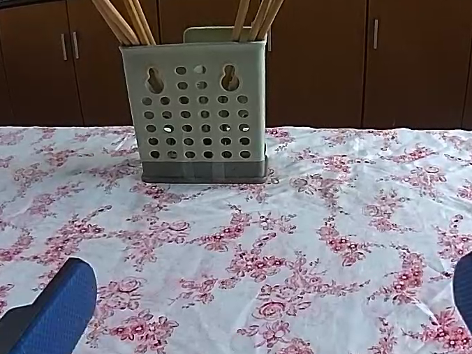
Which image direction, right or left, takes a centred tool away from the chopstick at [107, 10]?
right

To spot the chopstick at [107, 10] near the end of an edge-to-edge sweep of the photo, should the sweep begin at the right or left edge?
right

